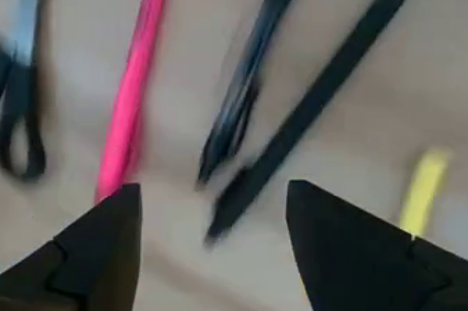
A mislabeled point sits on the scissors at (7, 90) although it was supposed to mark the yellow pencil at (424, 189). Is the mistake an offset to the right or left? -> left
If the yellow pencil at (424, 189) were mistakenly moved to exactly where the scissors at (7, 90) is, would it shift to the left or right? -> left
